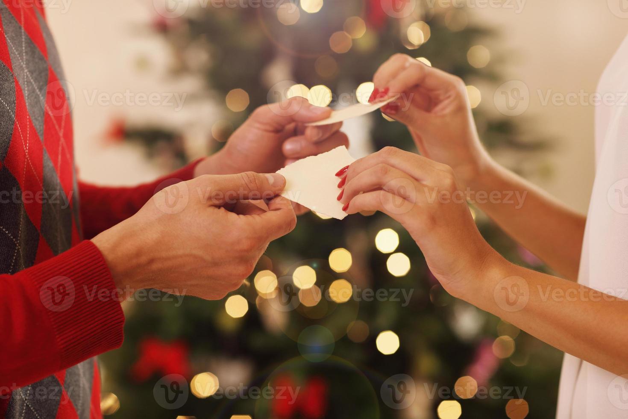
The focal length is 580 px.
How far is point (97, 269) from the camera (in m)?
0.49
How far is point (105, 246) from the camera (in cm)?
51.1
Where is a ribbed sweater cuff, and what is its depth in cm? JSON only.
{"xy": [80, 302], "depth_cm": 48.7}
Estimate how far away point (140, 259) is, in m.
0.53
